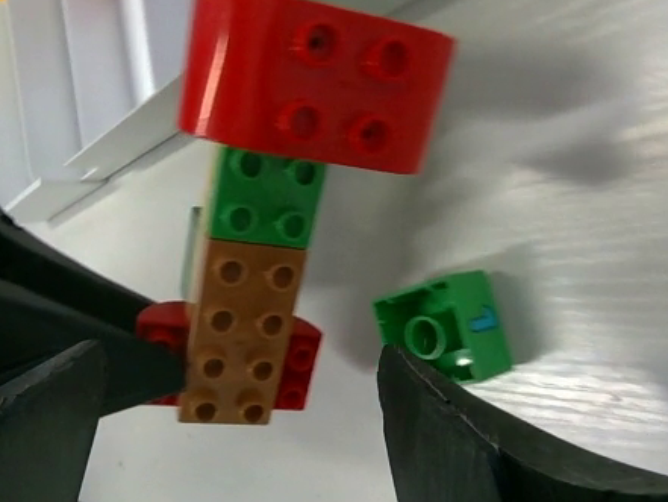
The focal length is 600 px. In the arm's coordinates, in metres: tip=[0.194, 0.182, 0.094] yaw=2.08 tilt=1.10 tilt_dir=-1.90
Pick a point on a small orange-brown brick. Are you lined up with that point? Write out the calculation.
Small orange-brown brick: at (240, 335)
Going straight down, the gripper lands at: (415, 321)
Error right in the picture ≈ -0.026 m
Error up in the picture ≈ -0.003 m
Picture right, in the arm's axes = (cos(yaw), sin(yaw)) = (cos(2.08), sin(2.08)) = (-0.487, 0.873)
Picture up, in the arm's axes = (-sin(yaw), cos(yaw)) = (-0.873, -0.487)
Move = error right × picture right + error up × picture up = -0.026 × (-0.487, 0.873) + (-0.003) × (-0.873, -0.487) = (0.015, -0.021) m
Target = tip + move = (0.194, 0.182) + (0.015, -0.021) = (0.209, 0.161) m
Length of the move = √(0.015² + (-0.021)²) = 0.026 m
Lined up (within 0.02 m)? 0.026 ≥ 0.02, so no
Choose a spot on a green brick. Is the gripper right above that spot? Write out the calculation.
Green brick: at (264, 202)
Going straight down, the gripper lands at: (415, 321)
Error right in the picture ≈ -0.014 m
Error up in the picture ≈ 0.038 m
Picture right, in the arm's axes = (cos(yaw), sin(yaw)) = (cos(2.08), sin(2.08)) = (-0.487, 0.873)
Picture up, in the arm's axes = (-sin(yaw), cos(yaw)) = (-0.873, -0.487)
Move = error right × picture right + error up × picture up = -0.014 × (-0.487, 0.873) + 0.038 × (-0.873, -0.487) = (-0.026, -0.031) m
Target = tip + move = (0.194, 0.182) + (-0.026, -0.031) = (0.168, 0.151) m
Length of the move = √((-0.026)² + (-0.031)²) = 0.040 m
Lined up (within 0.02 m)? 0.040 ≥ 0.02, so no
